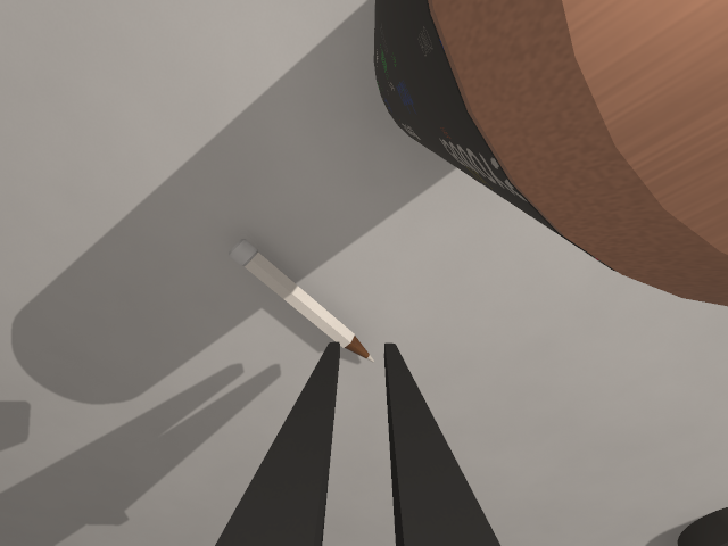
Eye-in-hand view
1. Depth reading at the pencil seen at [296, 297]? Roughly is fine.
It's 0.15 meters away.
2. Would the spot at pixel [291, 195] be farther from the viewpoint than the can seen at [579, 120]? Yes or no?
yes
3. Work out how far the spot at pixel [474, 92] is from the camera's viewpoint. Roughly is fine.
0.02 meters from the camera.
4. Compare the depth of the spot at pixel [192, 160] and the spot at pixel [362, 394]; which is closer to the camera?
That would be the spot at pixel [192, 160].
